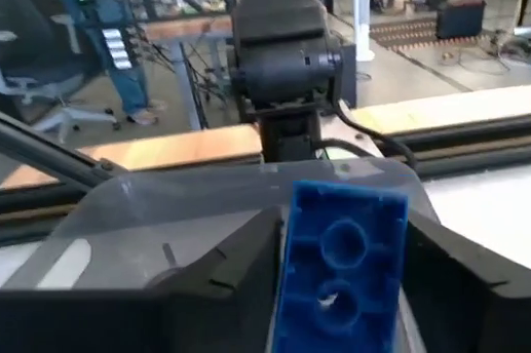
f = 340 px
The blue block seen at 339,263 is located 1 in from the end effector's fingertips.
